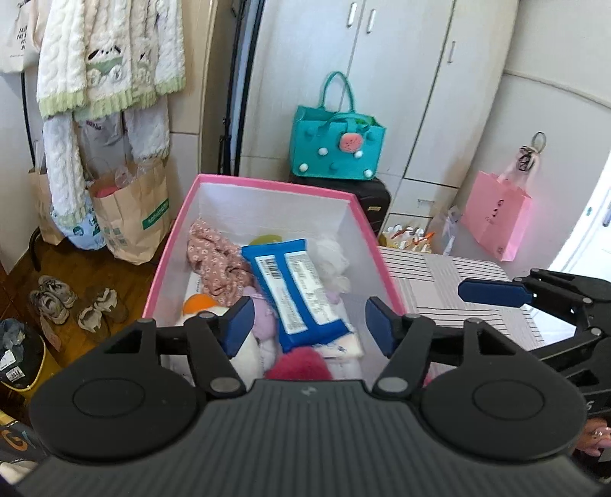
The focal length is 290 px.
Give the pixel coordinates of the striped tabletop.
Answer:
[458, 275]

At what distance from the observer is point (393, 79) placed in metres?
0.911

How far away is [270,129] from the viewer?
3.217 ft

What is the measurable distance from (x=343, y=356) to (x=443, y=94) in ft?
3.603

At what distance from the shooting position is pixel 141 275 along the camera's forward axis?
1.089 meters

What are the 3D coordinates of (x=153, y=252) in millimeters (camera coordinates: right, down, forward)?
(-582, 63, 968)

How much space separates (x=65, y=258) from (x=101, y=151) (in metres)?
0.551

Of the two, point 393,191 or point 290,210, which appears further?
point 393,191

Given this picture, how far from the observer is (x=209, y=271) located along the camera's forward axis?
29.5 cm

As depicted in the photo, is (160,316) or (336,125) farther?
(336,125)

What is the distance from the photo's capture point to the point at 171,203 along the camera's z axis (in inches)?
48.45

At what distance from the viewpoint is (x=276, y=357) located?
0.272 meters

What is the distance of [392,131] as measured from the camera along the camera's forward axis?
1.044 metres

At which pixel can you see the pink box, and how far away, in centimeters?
(373, 250), 29.4 centimeters

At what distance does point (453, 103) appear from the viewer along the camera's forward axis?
983 millimetres

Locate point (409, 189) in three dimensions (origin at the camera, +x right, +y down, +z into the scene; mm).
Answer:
(462, -208, 1228)

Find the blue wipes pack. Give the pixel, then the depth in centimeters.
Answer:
(296, 293), 29.4 centimeters

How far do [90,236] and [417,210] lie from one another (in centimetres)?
145.4

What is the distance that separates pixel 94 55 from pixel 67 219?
0.457 metres

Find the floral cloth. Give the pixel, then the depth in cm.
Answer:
(214, 254), 30.5 cm

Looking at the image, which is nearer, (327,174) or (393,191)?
(327,174)
